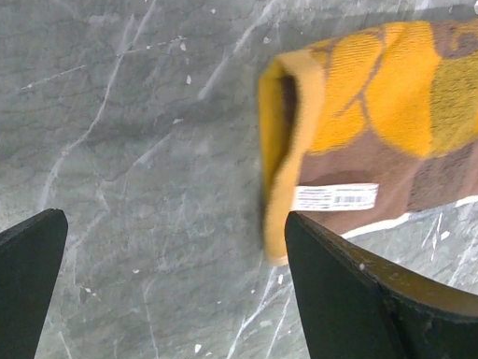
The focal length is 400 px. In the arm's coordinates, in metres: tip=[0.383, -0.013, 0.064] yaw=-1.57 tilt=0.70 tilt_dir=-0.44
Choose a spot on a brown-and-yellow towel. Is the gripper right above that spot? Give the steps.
Brown-and-yellow towel: at (423, 113)
Going straight down, the gripper lands at: (138, 177)
Offset right in the picture ≈ 0.183 m
Offset up in the picture ≈ 0.026 m
Picture right, in the arm's axes = (cos(yaw), sin(yaw)) = (cos(-1.57), sin(-1.57)) = (0.001, -1.000)
Picture up, in the arm's axes = (-sin(yaw), cos(yaw)) = (1.000, 0.001)
Move = offset right * picture right + offset up * picture up = 0.183 * (0.001, -1.000) + 0.026 * (1.000, 0.001) = (0.026, -0.183) m
Goal = tip + move = (0.383, -0.013) + (0.026, -0.183) = (0.409, -0.196) m
Length of the move = sqrt(0.026^2 + (-0.183)^2) = 0.185 m
Lined up (within 0.02 m)? 0.185 >= 0.02, so no
